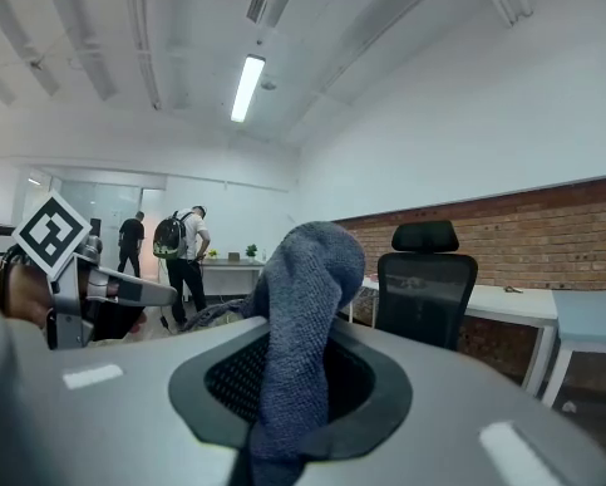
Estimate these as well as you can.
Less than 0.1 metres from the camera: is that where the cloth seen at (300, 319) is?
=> yes
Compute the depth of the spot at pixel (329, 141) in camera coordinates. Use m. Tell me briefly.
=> 2.59 metres from the camera.
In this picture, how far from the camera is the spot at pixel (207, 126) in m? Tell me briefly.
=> Roughly 2.81 metres from the viewpoint.
